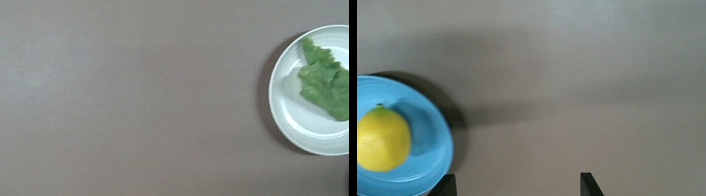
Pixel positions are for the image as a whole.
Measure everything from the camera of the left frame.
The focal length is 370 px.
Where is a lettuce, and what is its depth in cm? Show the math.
Pixel: (327, 81)
Edges: (311, 102), (338, 62)
Size in the image = sqrt((338 - 311)^2 + (102 - 62)^2) = 48 px
Physical size: about 7.4 cm
Depth = focal length * physical size / size in the image = 370 * 7.4 / 48 = 57.0 cm
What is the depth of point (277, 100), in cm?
57.0
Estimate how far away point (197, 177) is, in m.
0.601
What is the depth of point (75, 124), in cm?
60.1
